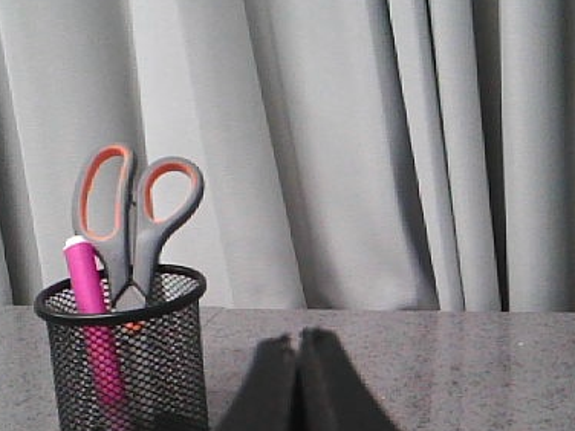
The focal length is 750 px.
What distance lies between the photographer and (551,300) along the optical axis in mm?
615

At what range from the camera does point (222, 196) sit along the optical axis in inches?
25.21

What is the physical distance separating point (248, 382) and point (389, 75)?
551mm

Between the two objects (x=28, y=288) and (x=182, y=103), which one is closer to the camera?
(x=182, y=103)

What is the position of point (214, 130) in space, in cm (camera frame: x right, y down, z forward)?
(-6.1, -7.1, 62.7)

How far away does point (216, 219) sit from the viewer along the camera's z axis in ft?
2.13

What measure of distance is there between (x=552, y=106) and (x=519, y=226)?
10.0 cm

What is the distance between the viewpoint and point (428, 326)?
0.59 m

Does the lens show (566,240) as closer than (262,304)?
Yes

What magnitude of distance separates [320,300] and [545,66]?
0.28 meters

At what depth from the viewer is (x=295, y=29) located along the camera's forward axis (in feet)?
2.09

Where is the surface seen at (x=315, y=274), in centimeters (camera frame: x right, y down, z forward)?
(2.6, 5.4, 68.5)

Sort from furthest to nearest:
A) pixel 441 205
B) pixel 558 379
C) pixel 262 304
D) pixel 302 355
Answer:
1. pixel 262 304
2. pixel 441 205
3. pixel 558 379
4. pixel 302 355

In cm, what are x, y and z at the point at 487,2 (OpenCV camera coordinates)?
(15.8, -16.9, 58.7)

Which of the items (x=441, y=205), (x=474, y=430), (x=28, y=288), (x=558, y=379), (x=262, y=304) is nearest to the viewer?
(x=474, y=430)

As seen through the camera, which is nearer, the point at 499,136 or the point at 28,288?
the point at 499,136

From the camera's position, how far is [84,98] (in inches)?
26.43

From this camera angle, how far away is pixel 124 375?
40.1 centimetres

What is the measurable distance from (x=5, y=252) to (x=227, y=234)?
239 millimetres

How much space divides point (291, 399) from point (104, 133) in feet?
2.04

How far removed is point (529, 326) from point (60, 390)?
0.35 m

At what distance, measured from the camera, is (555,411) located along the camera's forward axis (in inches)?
17.35

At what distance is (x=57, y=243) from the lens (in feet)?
2.28
